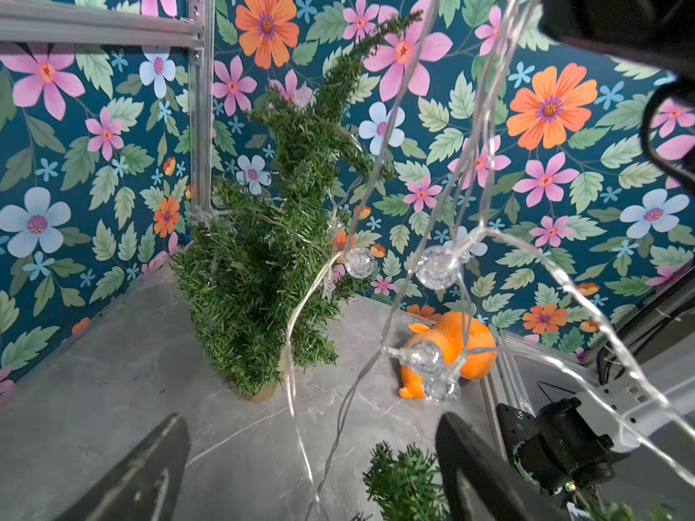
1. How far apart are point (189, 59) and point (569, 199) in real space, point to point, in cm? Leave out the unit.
76.7
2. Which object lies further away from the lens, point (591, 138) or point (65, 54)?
point (591, 138)
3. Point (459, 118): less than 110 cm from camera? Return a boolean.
True
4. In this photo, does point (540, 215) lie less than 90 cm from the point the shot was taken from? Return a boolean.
True
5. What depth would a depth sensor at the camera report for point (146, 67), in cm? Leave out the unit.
44.0
